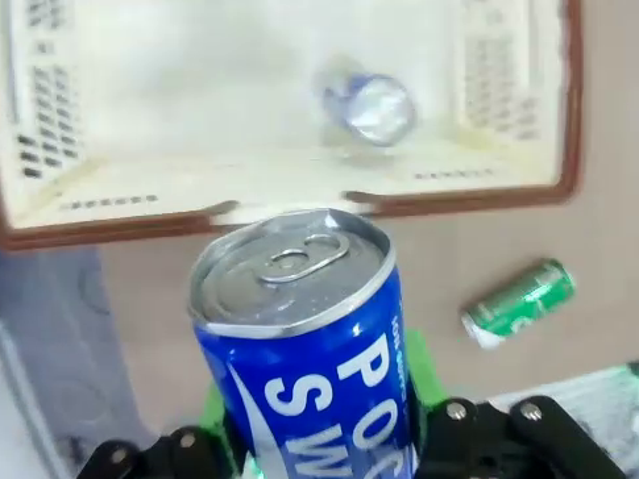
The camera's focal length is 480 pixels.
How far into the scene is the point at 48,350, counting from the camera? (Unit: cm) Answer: I'd estimate 132.1 centimeters.
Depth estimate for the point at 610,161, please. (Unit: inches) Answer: 22.2 inches, roughly.
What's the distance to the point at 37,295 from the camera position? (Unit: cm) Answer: It's about 126.3 centimeters away.
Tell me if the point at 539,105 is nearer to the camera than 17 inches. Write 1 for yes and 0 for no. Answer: 1
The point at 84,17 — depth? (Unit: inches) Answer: Roughly 14.8 inches from the viewpoint.
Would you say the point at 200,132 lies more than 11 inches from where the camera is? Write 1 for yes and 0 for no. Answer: 1
